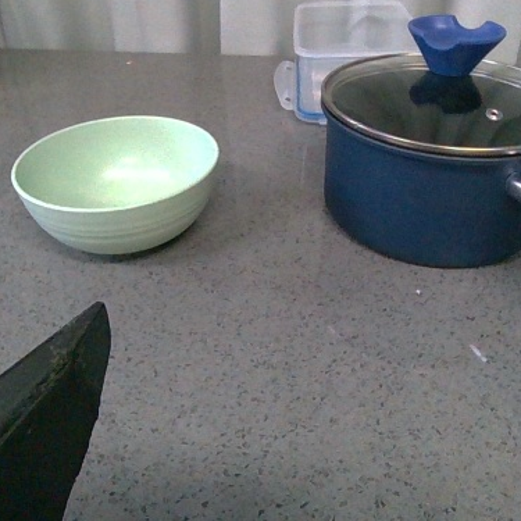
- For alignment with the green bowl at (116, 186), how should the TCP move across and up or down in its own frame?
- left 5.3 in, then down 5.4 in
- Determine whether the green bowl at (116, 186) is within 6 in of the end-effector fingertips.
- no
